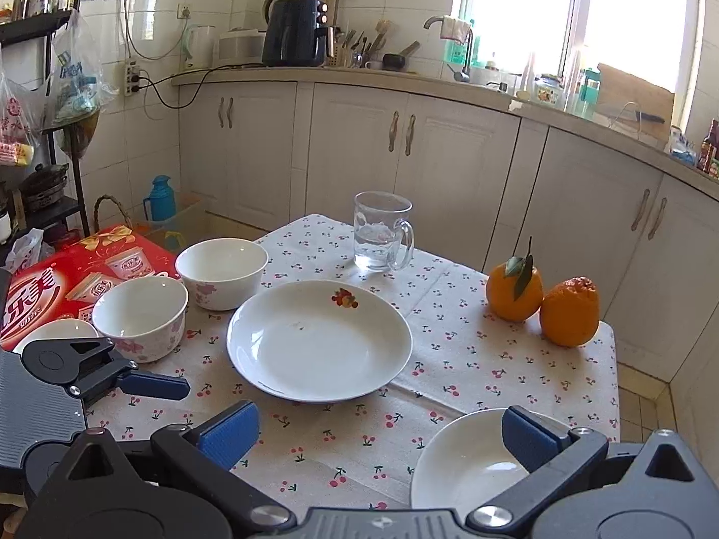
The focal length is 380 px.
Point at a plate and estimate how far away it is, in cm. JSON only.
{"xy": [308, 340], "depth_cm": 39.4}
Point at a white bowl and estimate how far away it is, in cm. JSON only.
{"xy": [142, 312], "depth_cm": 35.7}
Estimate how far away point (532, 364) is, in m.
0.42
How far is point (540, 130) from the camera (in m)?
0.94
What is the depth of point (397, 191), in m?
1.26
